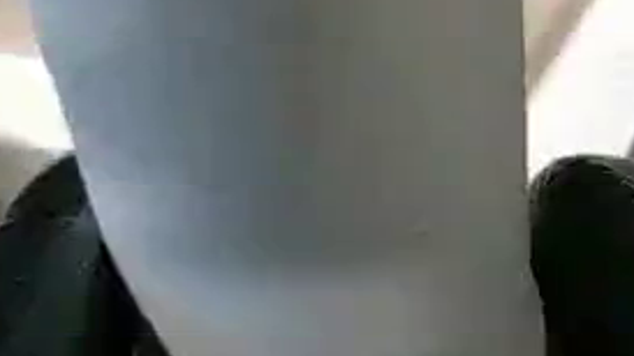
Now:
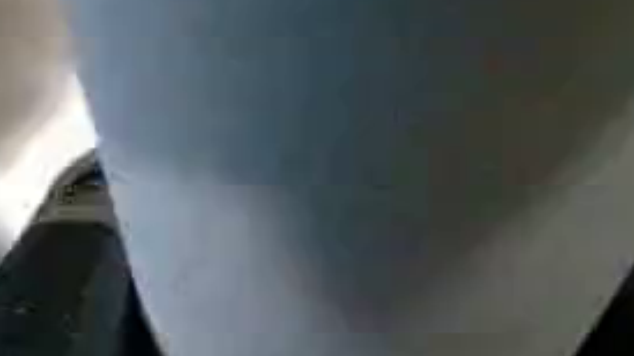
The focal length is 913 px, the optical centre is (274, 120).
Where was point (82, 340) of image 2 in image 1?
on the gripper
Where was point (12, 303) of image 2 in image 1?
on the gripper
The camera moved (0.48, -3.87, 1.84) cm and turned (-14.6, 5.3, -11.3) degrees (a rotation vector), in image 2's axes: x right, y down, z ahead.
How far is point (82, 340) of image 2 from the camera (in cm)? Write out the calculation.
In image 1: it moves with the camera, so can't triangulate
Depth by eye ~ 7.2 cm
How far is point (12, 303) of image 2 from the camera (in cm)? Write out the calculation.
In image 1: it moves with the camera, so can't triangulate
Depth by eye ~ 7.5 cm
